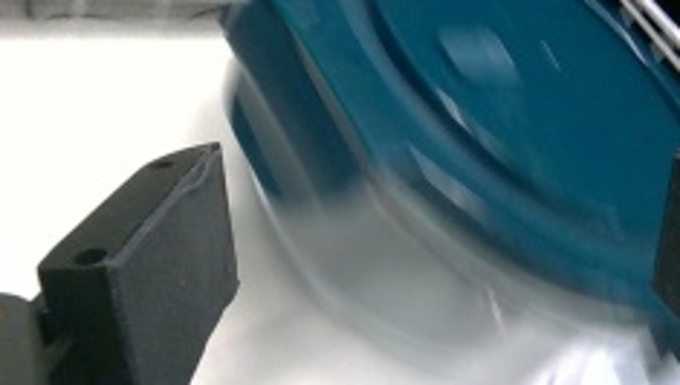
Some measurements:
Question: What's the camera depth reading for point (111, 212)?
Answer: 8.7 centimetres

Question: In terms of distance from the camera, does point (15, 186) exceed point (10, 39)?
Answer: no

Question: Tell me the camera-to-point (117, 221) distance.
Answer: 8.4 centimetres

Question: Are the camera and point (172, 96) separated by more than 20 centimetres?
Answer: yes

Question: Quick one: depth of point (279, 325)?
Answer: 37.9 centimetres

